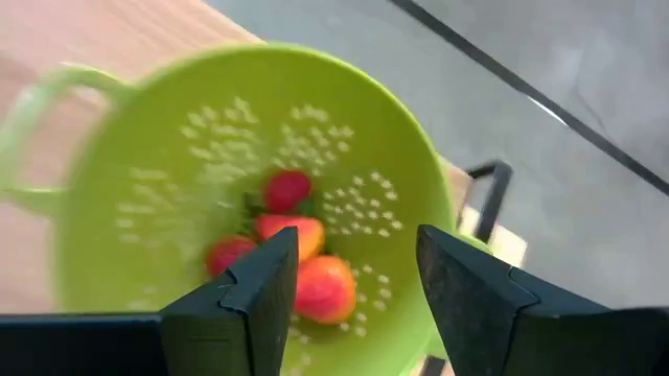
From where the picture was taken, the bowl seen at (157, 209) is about 0.16 m away.
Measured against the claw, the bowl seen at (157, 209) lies left.
